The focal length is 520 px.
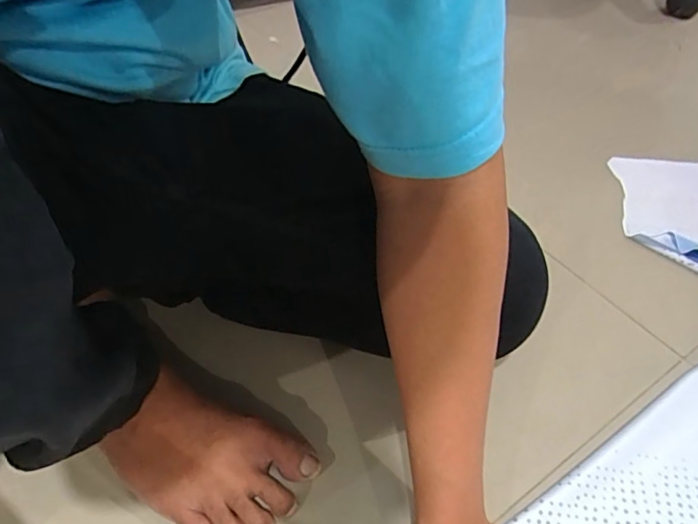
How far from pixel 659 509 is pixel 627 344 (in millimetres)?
169

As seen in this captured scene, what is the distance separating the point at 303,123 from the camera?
0.457 meters

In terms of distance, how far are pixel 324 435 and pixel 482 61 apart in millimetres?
335

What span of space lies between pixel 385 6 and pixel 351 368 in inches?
13.32

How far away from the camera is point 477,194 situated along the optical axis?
0.309 metres

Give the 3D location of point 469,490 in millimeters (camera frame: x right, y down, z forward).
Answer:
(88, 165, 349)

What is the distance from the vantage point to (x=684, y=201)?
2.073 feet

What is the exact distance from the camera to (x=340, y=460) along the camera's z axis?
17.57 inches

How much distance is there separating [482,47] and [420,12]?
41 millimetres

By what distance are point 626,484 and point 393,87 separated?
37.5 centimetres

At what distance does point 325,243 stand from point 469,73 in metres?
0.215

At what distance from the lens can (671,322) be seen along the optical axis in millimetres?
524

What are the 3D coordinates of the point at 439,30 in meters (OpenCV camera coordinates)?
(0.044, -0.108, 0.259)

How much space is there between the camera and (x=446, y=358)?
0.327 metres

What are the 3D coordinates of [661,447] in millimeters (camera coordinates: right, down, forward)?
(281, 166, 426)

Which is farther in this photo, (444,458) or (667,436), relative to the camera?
(667,436)

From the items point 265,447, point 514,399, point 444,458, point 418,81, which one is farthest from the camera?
point 514,399

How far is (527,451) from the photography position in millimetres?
439

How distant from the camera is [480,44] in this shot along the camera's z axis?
0.270 m

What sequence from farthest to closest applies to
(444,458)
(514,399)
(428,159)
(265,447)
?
(514,399)
(265,447)
(444,458)
(428,159)

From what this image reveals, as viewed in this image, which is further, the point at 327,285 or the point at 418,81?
the point at 327,285

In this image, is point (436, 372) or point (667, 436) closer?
point (436, 372)

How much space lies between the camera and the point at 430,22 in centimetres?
25.6
